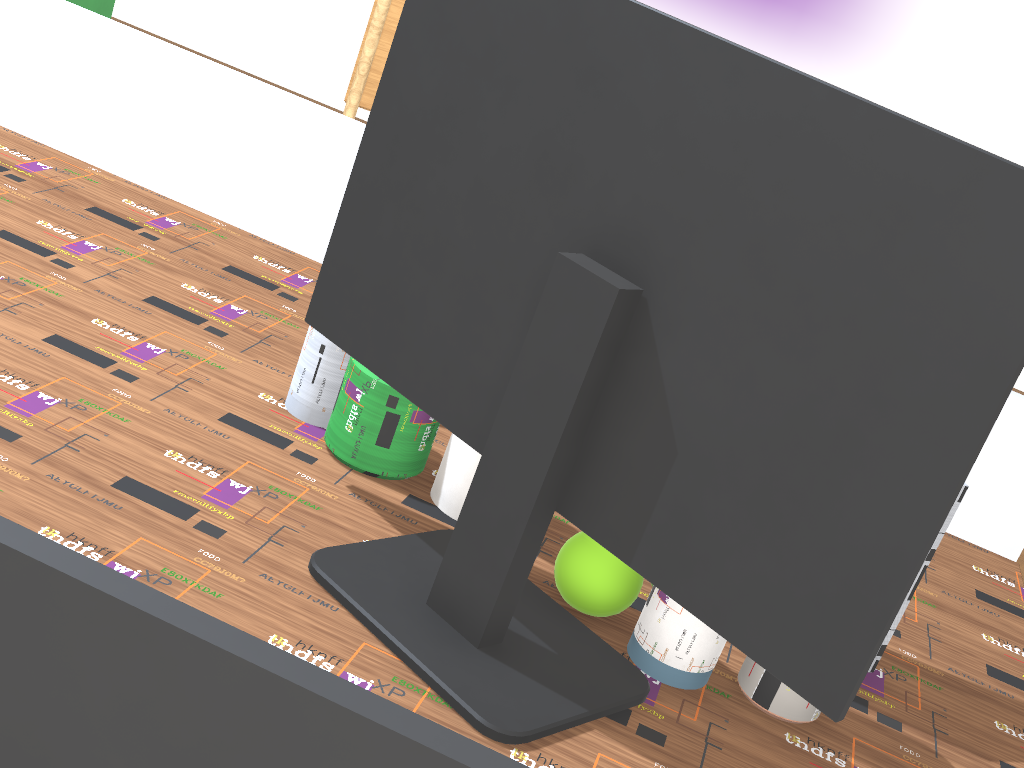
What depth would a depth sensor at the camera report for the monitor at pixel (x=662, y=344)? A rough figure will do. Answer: 87 cm
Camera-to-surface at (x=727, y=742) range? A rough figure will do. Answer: 97 cm
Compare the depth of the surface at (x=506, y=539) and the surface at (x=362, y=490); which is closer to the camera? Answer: the surface at (x=506, y=539)
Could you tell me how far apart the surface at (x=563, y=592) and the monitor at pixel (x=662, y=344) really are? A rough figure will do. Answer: 26 cm
